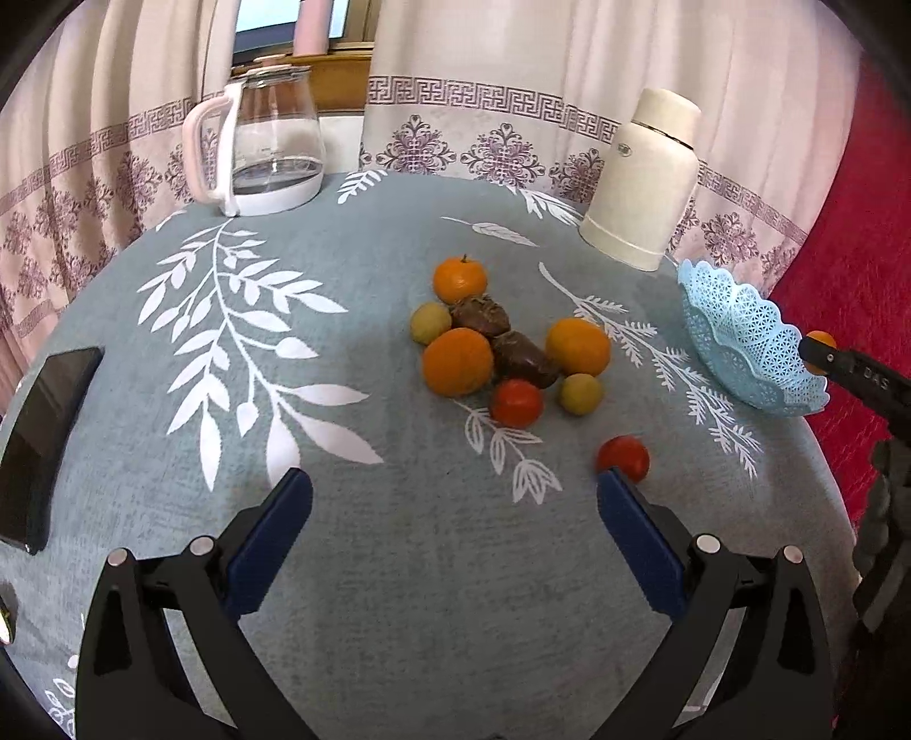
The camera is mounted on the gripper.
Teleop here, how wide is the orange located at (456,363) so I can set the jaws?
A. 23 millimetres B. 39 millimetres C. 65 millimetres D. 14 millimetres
B
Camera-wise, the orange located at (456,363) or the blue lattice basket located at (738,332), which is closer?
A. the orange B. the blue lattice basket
A
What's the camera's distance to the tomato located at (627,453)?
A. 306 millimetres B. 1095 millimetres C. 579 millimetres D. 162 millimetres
D
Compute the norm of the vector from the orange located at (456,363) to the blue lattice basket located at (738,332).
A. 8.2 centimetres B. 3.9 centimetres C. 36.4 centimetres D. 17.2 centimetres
C
